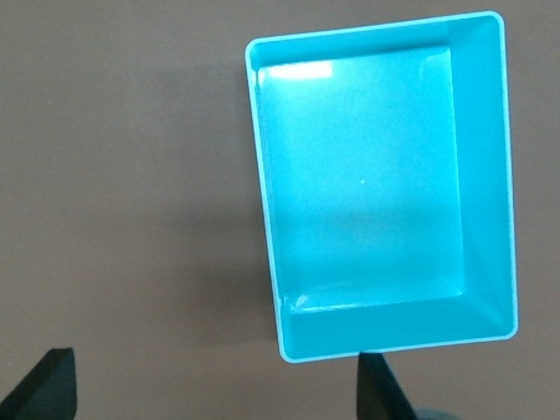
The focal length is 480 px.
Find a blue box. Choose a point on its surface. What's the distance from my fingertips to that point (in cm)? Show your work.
Where the fingertips would meet: at (220, 364), depth ~ 16.4 cm
Blue box: at (380, 122), depth ~ 55.0 cm
Ahead = object depth - fingertip depth = 55.0 - 16.4 = 38.6 cm
Right of the fingertips ~ 15.7 cm
Down from the fingertips ~ -13.7 cm
Straight-line distance = sqrt(ahead**2 + right**2 + down**2) = sqrt(38.6**2 + 15.7**2 + (-13.7)**2) = 43.9 cm
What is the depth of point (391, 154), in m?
0.555
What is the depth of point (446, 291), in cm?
57.4
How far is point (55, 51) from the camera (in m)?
0.542
